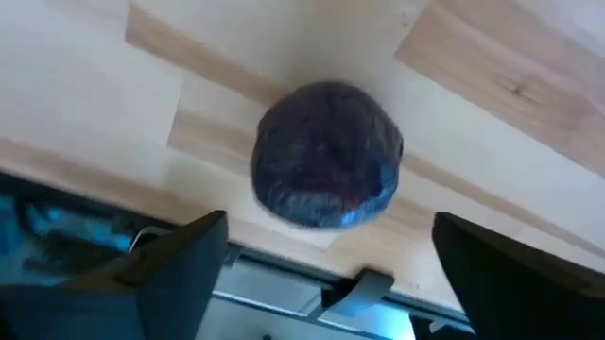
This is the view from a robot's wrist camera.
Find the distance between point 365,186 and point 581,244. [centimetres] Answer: 19.0 centimetres
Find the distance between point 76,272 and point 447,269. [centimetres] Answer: 17.4 centimetres
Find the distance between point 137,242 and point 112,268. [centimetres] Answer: 12.0 centimetres
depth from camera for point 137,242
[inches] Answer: 6.7 inches
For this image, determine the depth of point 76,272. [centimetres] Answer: 15.6 centimetres
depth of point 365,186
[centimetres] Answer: 10.3 centimetres
